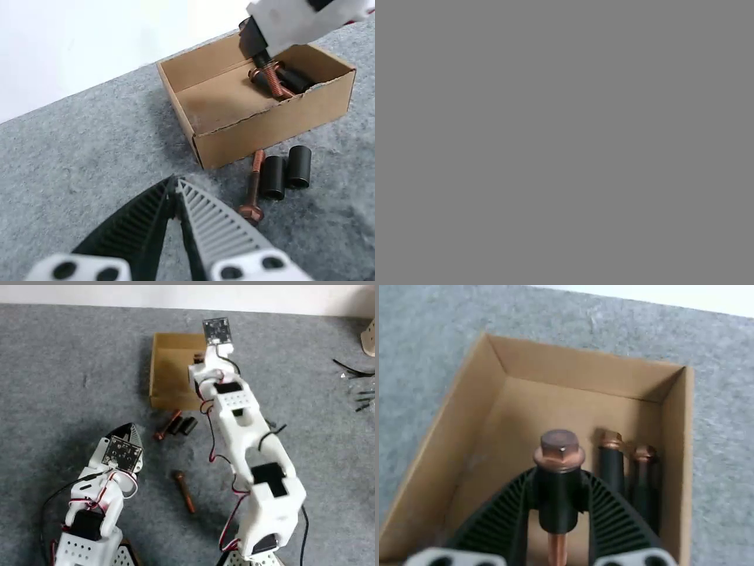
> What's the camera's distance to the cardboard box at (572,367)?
8.1 in
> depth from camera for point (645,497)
6.8 in
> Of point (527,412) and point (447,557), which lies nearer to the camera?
point (447,557)
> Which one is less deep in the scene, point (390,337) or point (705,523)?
point (705,523)
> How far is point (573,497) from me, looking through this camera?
4.5 in
